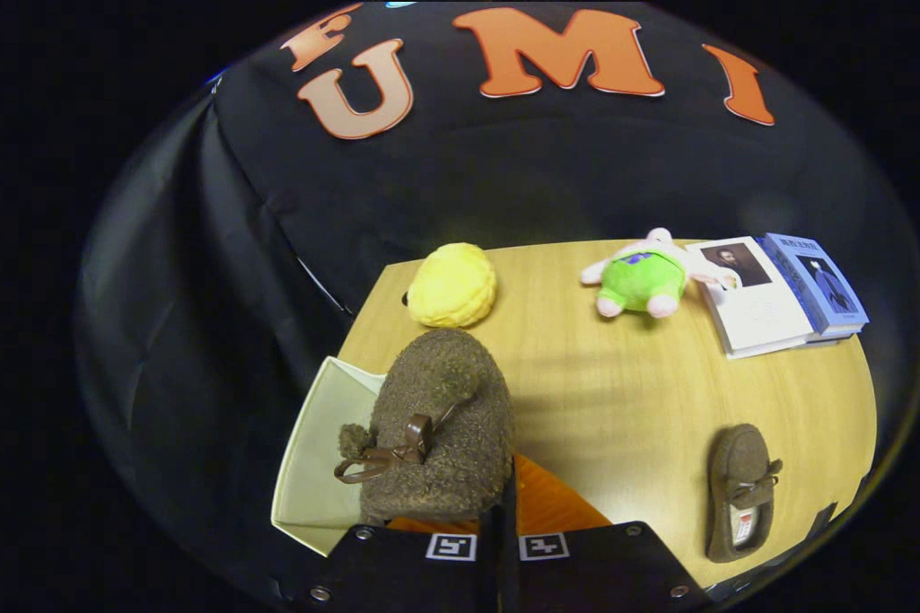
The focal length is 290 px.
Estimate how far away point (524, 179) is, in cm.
53.9
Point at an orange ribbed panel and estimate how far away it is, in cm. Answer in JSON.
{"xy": [550, 503], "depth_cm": 9.0}
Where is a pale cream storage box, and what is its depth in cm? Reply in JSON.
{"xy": [312, 467], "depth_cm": 24.8}
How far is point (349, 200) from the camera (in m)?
0.632
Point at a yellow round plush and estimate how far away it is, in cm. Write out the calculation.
Position in the image: (451, 285)
Edge pixels: (410, 283), (497, 286)
Size in pixels = √((497 − 410)² + (286 − 283)²) = 87 px
True size ≈ 14.4 cm
Distance = focal length × true size / size in pixels = 290 × 14.4 / 87 = 48.0 cm
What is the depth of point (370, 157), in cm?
52.4
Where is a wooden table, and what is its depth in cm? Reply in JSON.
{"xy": [635, 396], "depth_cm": 36.3}
